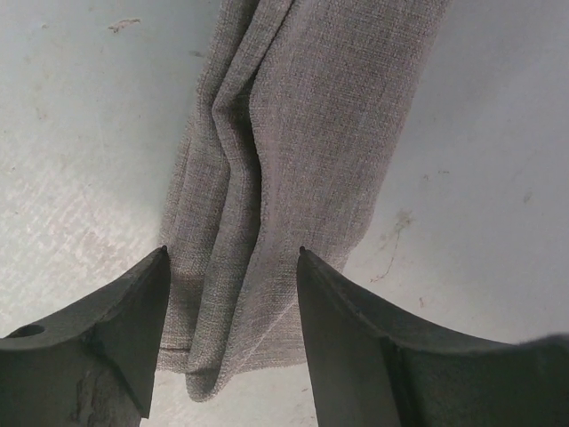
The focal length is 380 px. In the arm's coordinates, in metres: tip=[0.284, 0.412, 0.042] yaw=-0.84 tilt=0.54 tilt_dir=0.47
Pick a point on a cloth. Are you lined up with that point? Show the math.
Cloth: pixel (312, 68)
Where the gripper would land: (231, 254)
Offset right in the picture ≈ 0.031 m
Offset up in the picture ≈ 0.069 m
Picture right, in the arm's axes = (cos(yaw), sin(yaw)) = (cos(-0.84), sin(-0.84)) = (0.667, -0.745)
Picture up, in the arm's axes = (-sin(yaw), cos(yaw)) = (0.745, 0.667)
Move = offset right × picture right + offset up × picture up = 0.031 × (0.667, -0.745) + 0.069 × (0.745, 0.667) = (0.072, 0.023) m
Goal = tip + move = (0.284, 0.412) + (0.072, 0.023) = (0.356, 0.435) m
Distance to move = √(0.072² + 0.023²) = 0.076 m
Lined up (within 0.02 m)? 0.076 ≥ 0.02, so no
